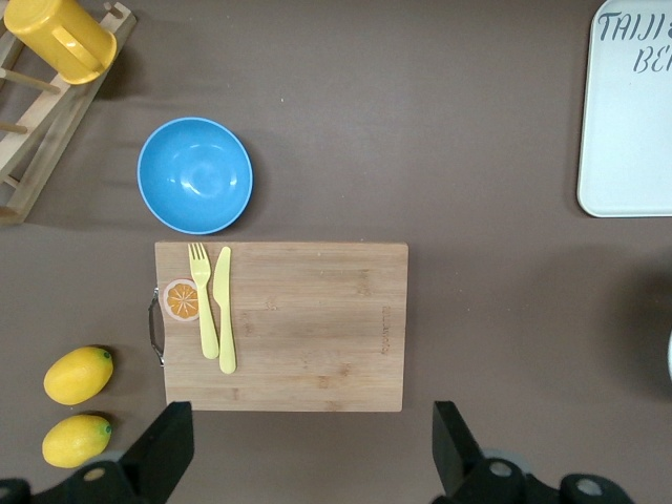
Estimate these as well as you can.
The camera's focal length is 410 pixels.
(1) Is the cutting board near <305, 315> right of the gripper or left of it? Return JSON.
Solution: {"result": "left"}
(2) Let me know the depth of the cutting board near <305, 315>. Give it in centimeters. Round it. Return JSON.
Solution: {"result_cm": 54}
